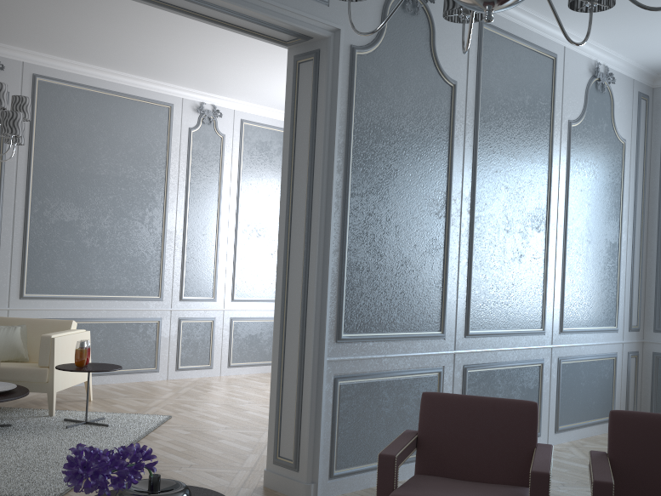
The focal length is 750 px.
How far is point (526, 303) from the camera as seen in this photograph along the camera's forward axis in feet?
15.5

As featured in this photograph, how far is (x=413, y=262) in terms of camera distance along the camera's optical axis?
13.1 feet

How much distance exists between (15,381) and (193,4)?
3.18 m

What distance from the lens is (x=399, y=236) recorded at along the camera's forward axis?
3.92 metres

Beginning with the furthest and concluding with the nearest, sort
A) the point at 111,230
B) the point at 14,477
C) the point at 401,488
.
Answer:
the point at 111,230
the point at 14,477
the point at 401,488

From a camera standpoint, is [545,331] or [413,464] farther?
[545,331]

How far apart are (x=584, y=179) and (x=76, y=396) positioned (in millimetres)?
4227

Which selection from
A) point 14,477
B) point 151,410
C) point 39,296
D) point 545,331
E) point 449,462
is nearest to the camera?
point 449,462

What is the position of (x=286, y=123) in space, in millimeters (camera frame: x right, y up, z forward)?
(-220, 621, 3798)

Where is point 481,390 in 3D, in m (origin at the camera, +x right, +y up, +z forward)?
(0.89, -0.84, 4.41)

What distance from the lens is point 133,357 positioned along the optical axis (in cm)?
690

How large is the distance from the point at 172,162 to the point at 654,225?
428 centimetres

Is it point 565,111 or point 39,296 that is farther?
point 39,296

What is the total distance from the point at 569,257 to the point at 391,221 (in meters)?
1.78

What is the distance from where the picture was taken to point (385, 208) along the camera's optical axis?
384cm

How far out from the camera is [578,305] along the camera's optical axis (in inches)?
203

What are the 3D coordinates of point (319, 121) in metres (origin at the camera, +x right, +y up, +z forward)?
(-0.05, 0.60, 3.61)

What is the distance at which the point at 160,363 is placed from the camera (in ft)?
23.2

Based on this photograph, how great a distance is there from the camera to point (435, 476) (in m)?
2.78

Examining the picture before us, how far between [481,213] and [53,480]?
268cm

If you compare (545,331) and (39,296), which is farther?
(39,296)

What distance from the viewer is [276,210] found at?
314 inches

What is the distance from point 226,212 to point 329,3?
4.19m
